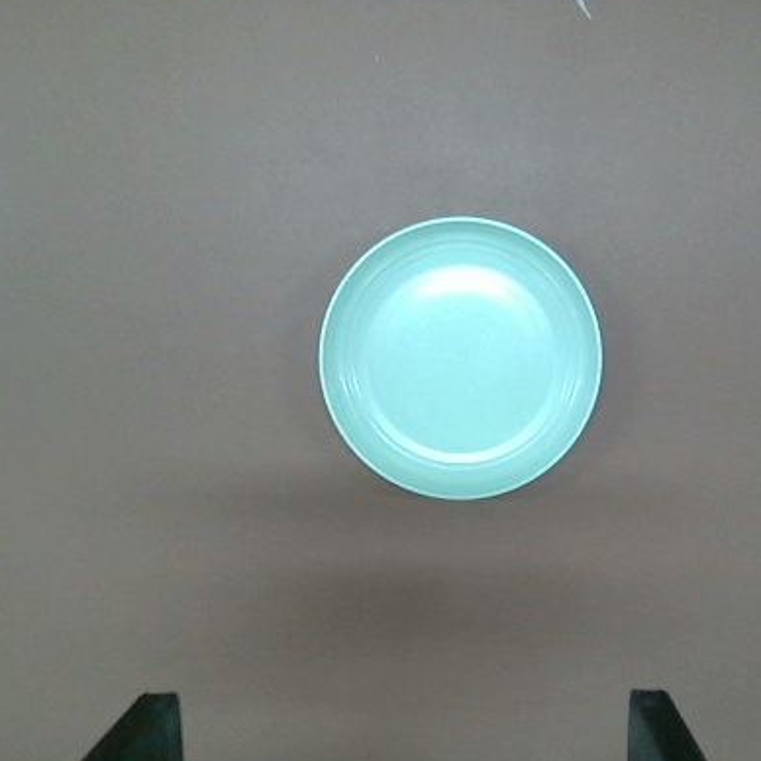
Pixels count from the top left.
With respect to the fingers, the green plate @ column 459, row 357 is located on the right.
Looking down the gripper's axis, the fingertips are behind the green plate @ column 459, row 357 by 39.5 cm.
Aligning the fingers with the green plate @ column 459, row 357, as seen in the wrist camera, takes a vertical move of 7.3 cm up.
